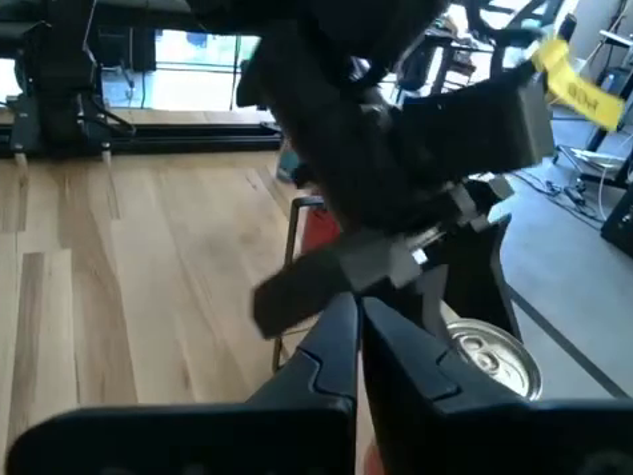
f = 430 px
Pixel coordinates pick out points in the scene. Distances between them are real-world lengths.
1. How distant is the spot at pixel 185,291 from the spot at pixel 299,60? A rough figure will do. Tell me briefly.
They're about 1 ft apart.
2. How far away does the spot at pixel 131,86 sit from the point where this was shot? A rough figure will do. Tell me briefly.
Looks like 10 ft.
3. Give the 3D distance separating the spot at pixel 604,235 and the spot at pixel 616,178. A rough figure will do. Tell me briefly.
It's about 2 ft.
